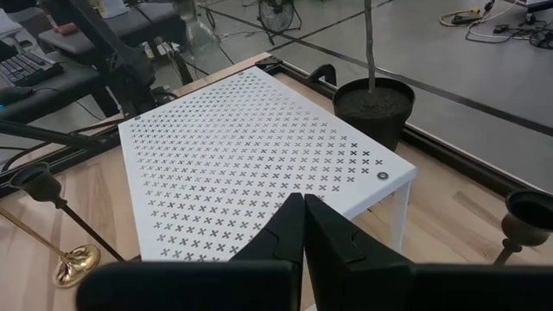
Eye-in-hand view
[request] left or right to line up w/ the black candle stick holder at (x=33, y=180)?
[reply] left
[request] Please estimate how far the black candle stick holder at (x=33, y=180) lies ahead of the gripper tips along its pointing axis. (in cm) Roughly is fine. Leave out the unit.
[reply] 13
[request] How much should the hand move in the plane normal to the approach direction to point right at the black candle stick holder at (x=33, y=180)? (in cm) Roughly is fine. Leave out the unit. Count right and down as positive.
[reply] [-23, 5]
